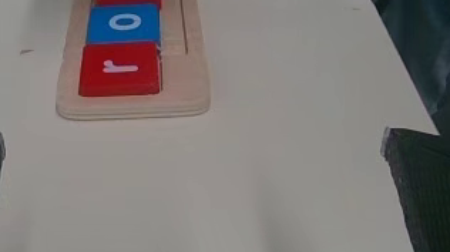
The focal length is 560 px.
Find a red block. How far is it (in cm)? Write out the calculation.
Location: (114, 67)
Endpoints: (81, 69), (160, 69)
Size in the image = 160 - 81 = 79 px
Actual size ≈ 3.2 cm
Depth = focal length * actual size / size in the image = 560 * 3.2 / 79 = 22.7 cm
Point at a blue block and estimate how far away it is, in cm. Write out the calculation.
Location: (114, 23)
Endpoints: (89, 24), (160, 24)
Size in the image = 160 - 89 = 71 px
Actual size ≈ 3.3 cm
Depth = focal length * actual size / size in the image = 560 * 3.3 / 71 = 26.0 cm
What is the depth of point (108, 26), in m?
0.26
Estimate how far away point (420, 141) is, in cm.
9.2
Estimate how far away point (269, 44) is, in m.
0.25
